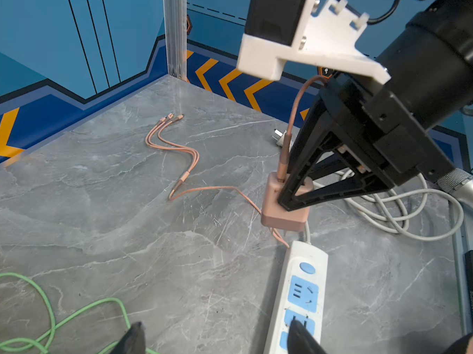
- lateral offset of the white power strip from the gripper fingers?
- right: 3.8 inches
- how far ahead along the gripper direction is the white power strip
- 5.3 inches
